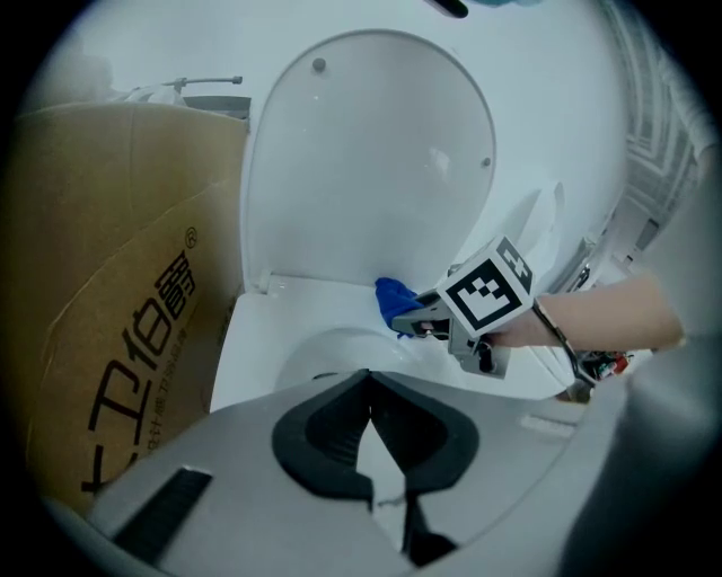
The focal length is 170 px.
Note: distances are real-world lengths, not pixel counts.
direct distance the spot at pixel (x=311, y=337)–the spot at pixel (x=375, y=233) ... 7 inches
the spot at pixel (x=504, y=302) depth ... 5 inches
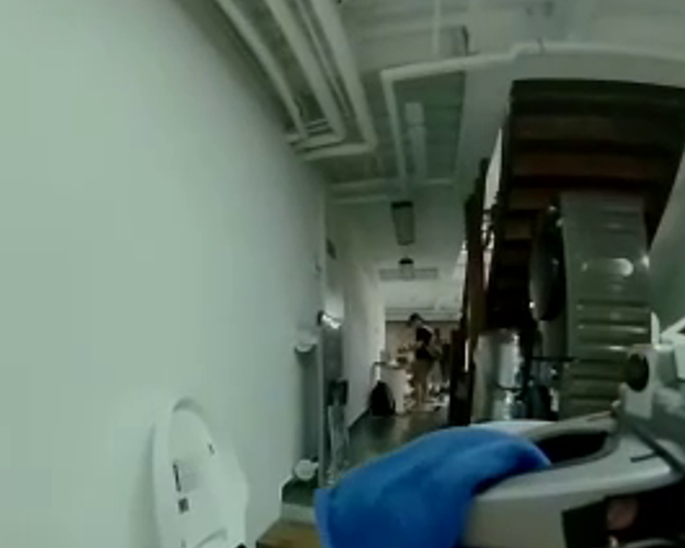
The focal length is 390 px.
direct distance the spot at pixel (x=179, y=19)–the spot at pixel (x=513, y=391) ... 116 inches
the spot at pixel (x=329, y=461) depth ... 90 inches
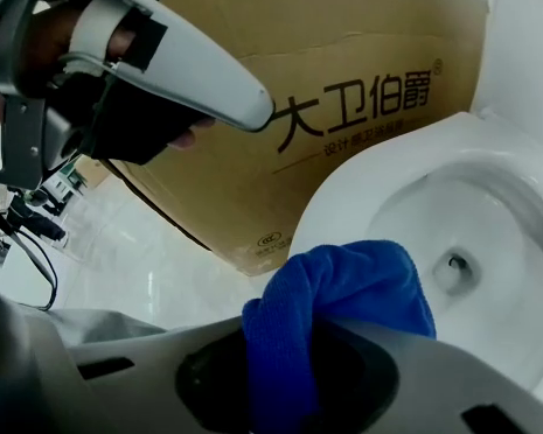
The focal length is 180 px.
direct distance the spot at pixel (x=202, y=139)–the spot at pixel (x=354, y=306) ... 10 inches
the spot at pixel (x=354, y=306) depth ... 4 inches
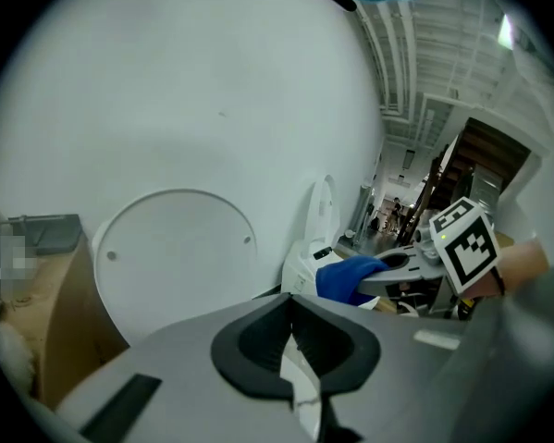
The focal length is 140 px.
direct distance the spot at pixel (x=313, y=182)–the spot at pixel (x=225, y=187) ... 24 inches
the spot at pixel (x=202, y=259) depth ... 11 inches
